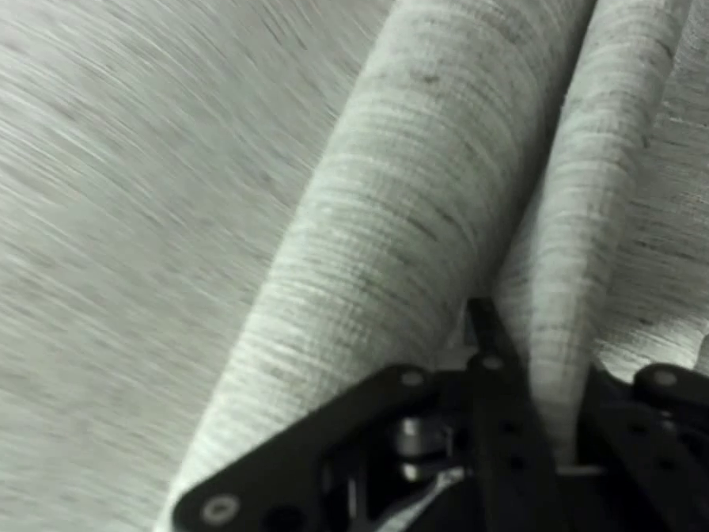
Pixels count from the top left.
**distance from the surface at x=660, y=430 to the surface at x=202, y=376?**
21.0 cm

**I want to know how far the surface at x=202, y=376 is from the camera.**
26.6 cm

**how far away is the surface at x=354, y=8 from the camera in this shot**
31.5 cm

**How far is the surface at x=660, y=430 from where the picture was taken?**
9.4 cm

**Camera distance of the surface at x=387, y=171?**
14.6 cm

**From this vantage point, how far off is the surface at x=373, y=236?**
14.2 cm

